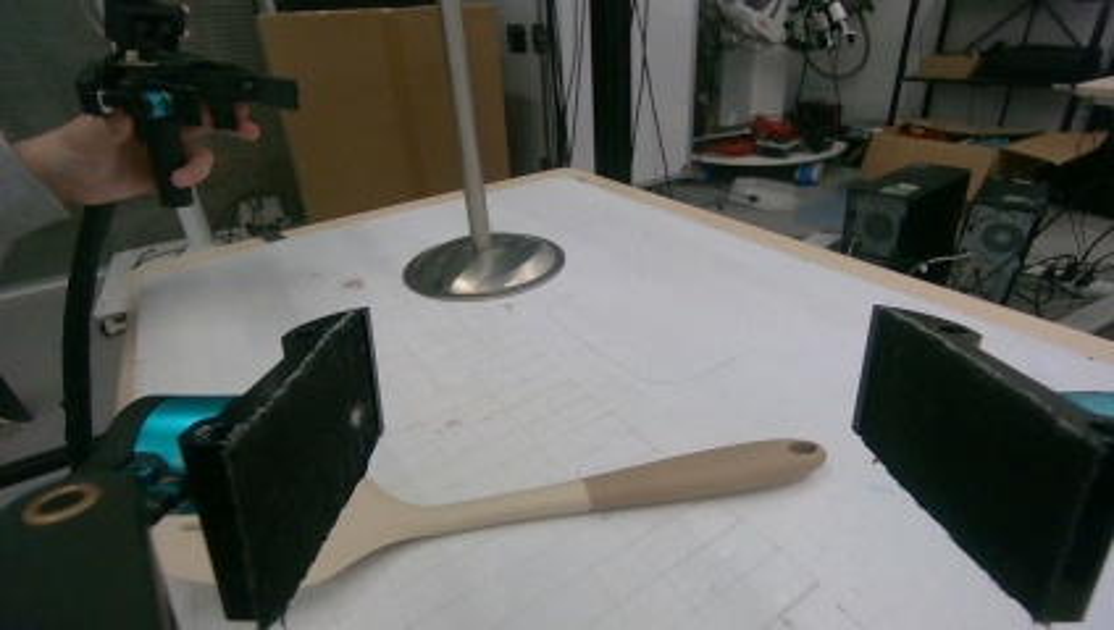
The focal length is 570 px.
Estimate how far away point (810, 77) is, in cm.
330.7
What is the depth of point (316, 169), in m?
1.844
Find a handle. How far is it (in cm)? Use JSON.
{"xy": [747, 465], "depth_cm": 26.2}
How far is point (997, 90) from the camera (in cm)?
271.6
